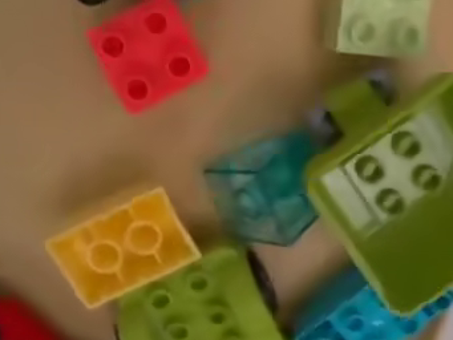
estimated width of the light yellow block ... 0.030 metres
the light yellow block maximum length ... 0.046 metres
